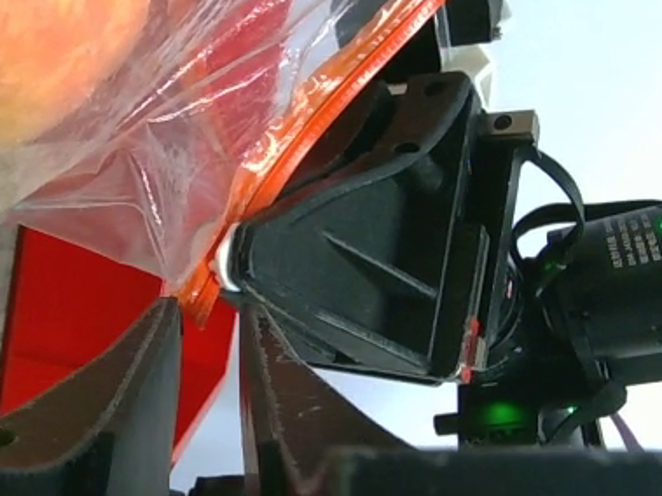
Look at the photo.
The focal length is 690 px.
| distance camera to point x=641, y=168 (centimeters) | 80.1 |
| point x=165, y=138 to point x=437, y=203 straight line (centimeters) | 9.9 |
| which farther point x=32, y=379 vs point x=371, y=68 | point x=32, y=379 |
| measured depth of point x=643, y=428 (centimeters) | 79.2 |
